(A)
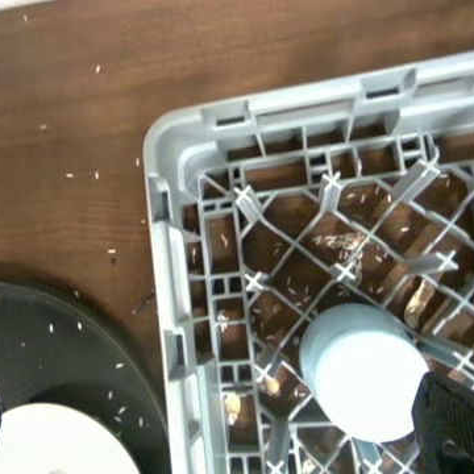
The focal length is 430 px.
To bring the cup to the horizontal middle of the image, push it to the left.
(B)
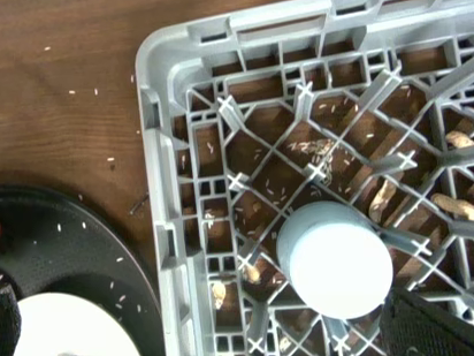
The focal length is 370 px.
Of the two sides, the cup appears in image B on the right.
